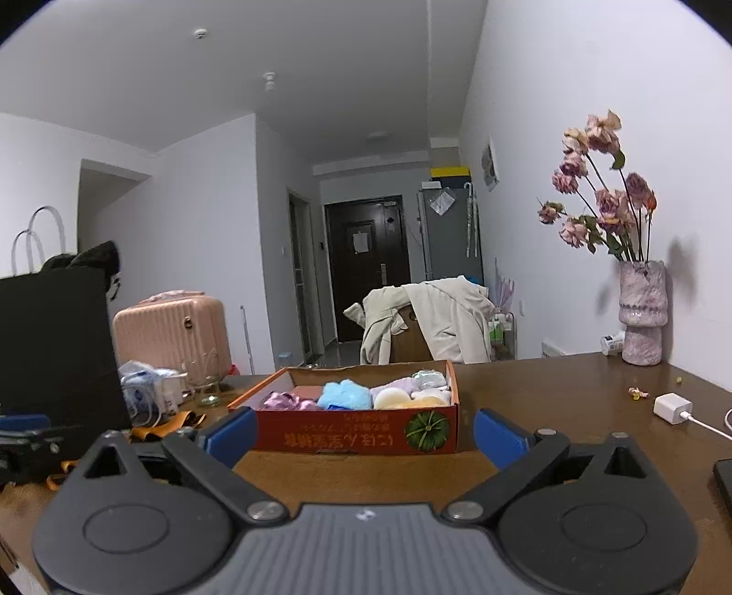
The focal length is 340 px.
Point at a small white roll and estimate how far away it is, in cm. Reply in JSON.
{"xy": [390, 397], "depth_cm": 50.5}
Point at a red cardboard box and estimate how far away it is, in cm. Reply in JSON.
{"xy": [387, 430], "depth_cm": 42.3}
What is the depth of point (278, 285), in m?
3.27
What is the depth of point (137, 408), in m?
0.62
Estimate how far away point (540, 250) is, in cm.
150.1
